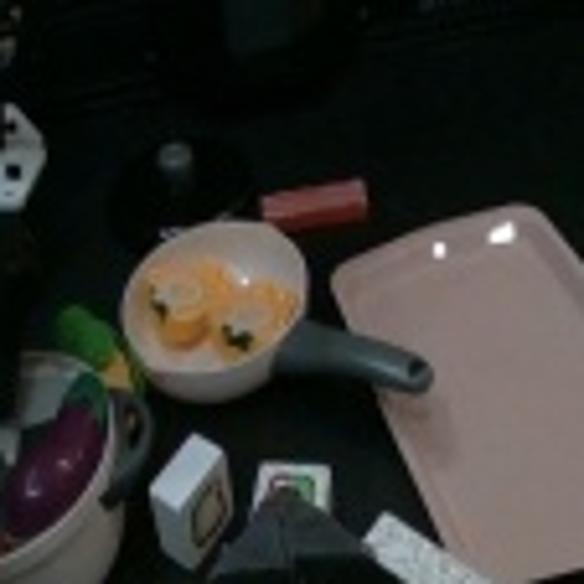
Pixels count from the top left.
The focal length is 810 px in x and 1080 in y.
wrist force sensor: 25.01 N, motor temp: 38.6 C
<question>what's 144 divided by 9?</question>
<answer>144 divided by 9 is 16.</answer>
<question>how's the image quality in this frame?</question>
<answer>It's dim and blurry, with low detail and a few bright glare spots on the tray.</answer>
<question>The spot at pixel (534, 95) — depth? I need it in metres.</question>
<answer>0.617 m</answer>
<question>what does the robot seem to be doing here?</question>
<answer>handling toy kitchen items</answer>
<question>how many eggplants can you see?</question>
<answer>one</answer>
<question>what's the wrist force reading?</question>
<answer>25.01 N</answer>
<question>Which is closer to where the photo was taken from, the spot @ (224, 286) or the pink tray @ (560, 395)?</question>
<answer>The pink tray</answer>
